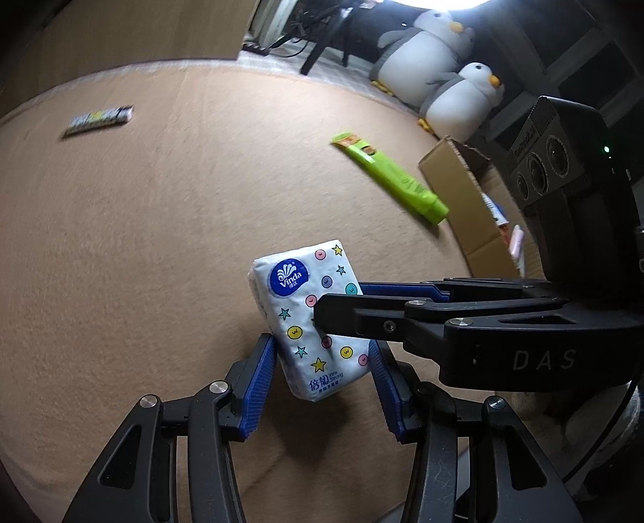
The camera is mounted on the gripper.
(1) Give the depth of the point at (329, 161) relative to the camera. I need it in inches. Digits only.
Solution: 9.3
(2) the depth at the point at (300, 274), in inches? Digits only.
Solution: 4.8
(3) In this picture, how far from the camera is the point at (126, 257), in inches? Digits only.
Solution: 4.9
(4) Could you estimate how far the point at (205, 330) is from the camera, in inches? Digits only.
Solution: 5.3
